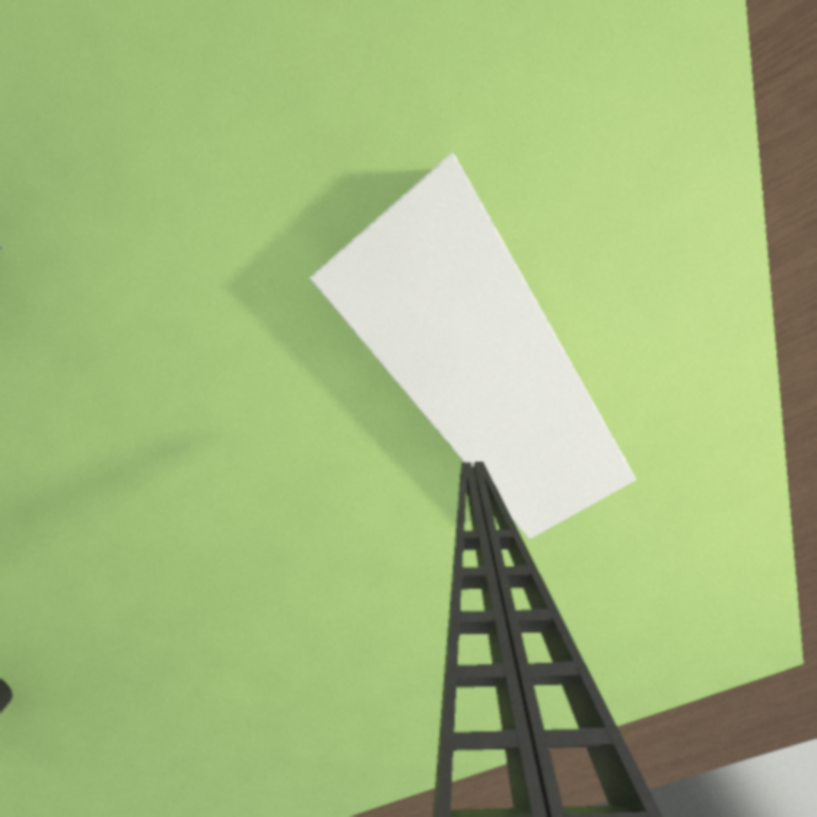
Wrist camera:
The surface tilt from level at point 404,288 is 0 degrees.
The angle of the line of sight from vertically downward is 26 degrees.
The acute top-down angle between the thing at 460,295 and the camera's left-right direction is 53 degrees.
